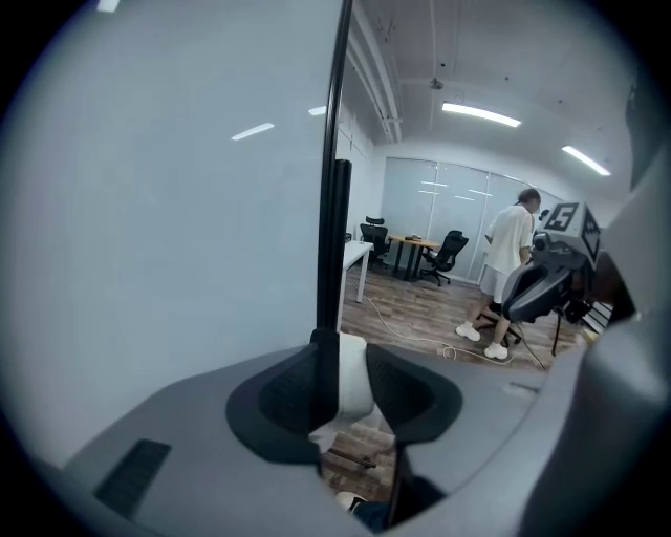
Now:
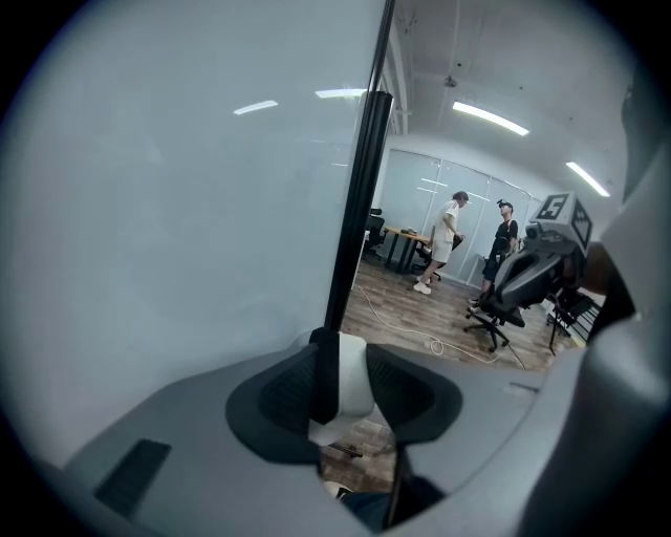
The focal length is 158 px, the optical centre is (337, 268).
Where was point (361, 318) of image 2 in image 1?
[371, 330]
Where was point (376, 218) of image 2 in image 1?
[379, 228]
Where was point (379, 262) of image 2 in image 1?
[386, 271]
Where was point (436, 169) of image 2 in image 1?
[434, 171]
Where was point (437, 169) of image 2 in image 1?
[435, 171]
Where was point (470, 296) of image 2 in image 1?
[480, 296]
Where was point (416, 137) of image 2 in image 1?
[410, 143]
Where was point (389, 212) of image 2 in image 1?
[392, 220]
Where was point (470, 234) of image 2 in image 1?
[475, 231]
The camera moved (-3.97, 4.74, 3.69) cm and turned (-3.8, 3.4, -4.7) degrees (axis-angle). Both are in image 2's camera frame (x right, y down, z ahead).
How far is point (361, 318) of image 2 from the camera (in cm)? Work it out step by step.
In image 1: (371, 330)
Lens distortion: small
Corrected for the turn = (371, 330) rotated by (3.8, -3.4, 4.7) degrees = (356, 320)
Disparity in x = 356 − 361 = -5 px, too small to triangulate
Depth ≈ 160.5 cm
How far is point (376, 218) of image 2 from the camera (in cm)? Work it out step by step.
In image 1: (379, 228)
Lens distortion: small
Corrected for the turn = (379, 228) rotated by (3.8, -3.4, 4.7) degrees = (373, 221)
Disparity in x = 373 − 376 = -3 px, too small to triangulate
Depth ≈ 289.5 cm
